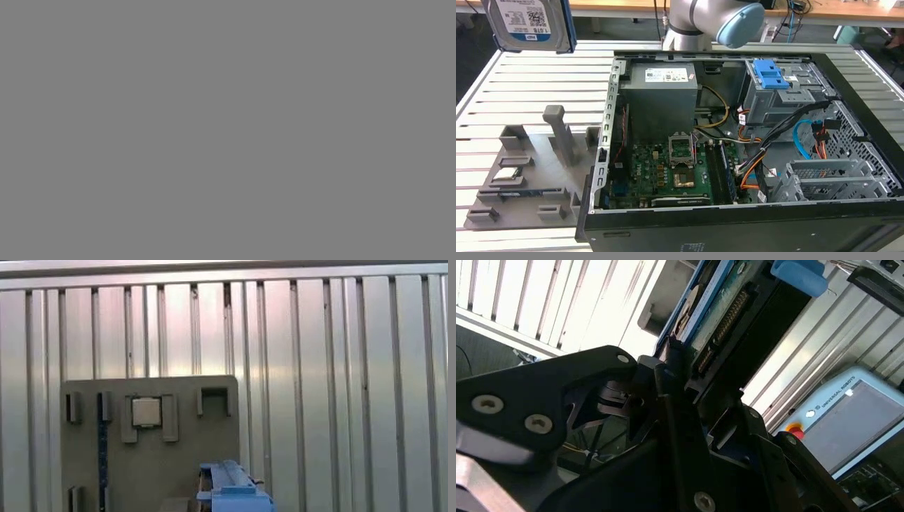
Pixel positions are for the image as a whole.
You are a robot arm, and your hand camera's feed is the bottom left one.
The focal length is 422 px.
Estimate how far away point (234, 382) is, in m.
0.495
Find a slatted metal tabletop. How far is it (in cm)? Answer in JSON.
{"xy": [399, 428], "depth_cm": 50.3}
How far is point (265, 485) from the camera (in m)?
0.499
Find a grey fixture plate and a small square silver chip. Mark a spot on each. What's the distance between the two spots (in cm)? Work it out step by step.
Grey fixture plate: at (151, 471), depth ≈ 49.1 cm
Small square silver chip: at (147, 410), depth ≈ 48.4 cm
Offset in the image plane ≈ 7.0 cm
Depth offset = 49.1 − 48.4 = 0.7 cm
Straight-line distance = √(offset in the image plane² + depth offset²) = √(7.0² + 0.7²) = 7.0 cm
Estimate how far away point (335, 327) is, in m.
0.505
